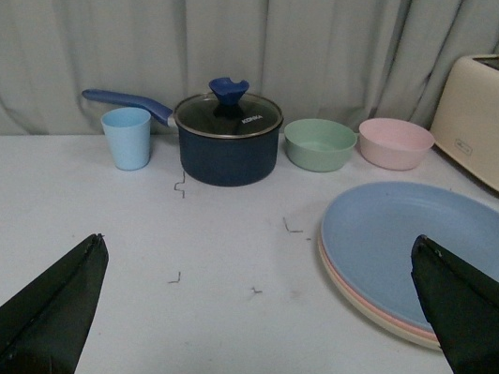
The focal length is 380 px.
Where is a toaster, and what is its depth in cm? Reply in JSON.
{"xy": [475, 123], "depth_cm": 58.0}
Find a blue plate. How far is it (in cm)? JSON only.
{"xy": [372, 224], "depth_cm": 48.4}
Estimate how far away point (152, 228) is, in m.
0.49
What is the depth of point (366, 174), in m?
0.61
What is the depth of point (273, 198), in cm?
55.0
